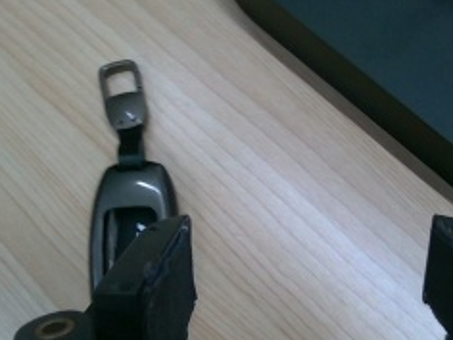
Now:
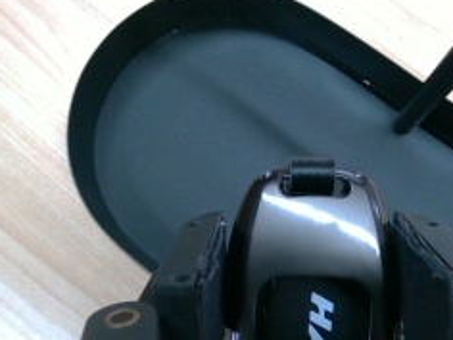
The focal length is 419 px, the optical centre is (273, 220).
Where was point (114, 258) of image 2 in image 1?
[228, 26]
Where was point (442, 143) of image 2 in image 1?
out of view
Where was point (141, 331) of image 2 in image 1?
on the gripper
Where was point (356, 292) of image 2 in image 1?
moved
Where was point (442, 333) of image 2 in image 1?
on the gripper
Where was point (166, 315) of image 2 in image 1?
on the gripper
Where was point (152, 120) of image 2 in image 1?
out of view
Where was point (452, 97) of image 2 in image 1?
out of view
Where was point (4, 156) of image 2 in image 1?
out of view
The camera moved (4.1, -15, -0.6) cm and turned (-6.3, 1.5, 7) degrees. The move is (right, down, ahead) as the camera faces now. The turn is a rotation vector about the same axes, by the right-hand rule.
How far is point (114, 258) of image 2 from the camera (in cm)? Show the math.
Same point in image 1: (228, 26)
Lens distortion: small
With the camera's turn undone = (228, 26) rotated by (6.3, -1.5, -7) degrees = (186, -26)
Shift in y = -26 - 258 = -284 px
Pixels from centre = -26 - 220 = -246 px
Depth = (focal length × move down - pixels from centre × move ahead) / shift = (419 × (-15) - (-246) × (-0.6)) / (-284) = (-6285 - 147.6) / (-284) = -6432.6 / (-284) = 22.7 cm
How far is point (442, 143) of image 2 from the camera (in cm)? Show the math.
Same point in image 1: out of view, so can't triangulate
Depth ≈ 23.5 cm
